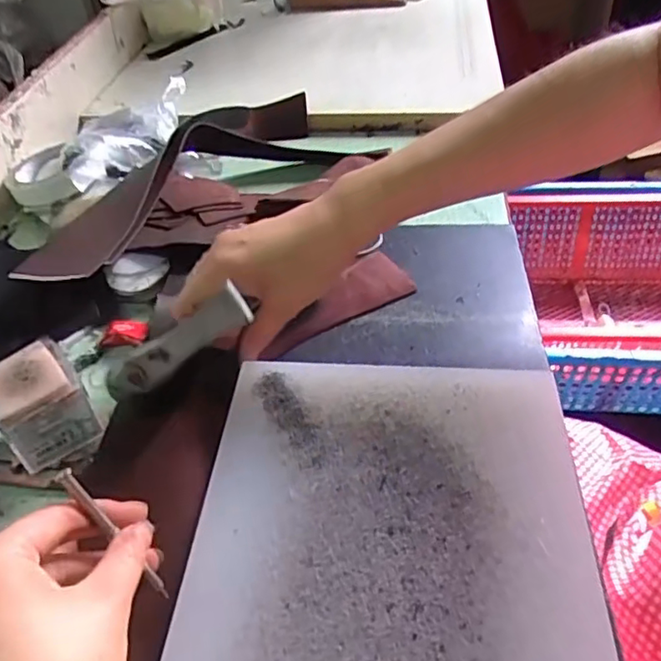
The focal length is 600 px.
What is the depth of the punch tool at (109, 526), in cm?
28.1
